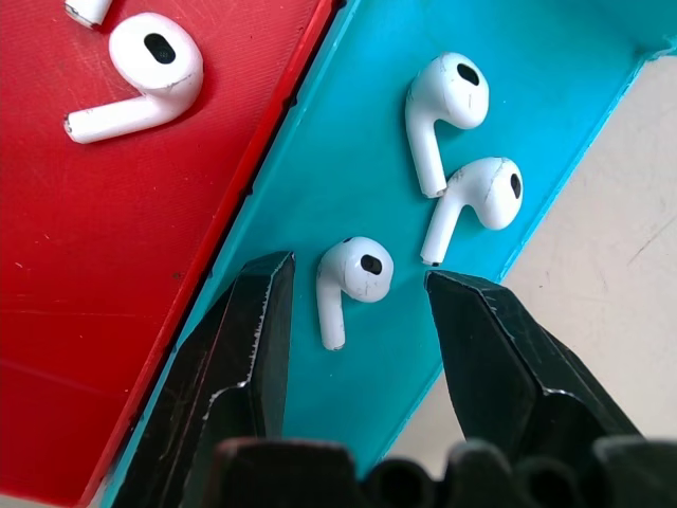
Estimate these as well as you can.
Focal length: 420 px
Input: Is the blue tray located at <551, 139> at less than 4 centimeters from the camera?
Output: nope
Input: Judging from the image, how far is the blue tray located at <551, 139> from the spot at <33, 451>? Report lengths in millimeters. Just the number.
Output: 142
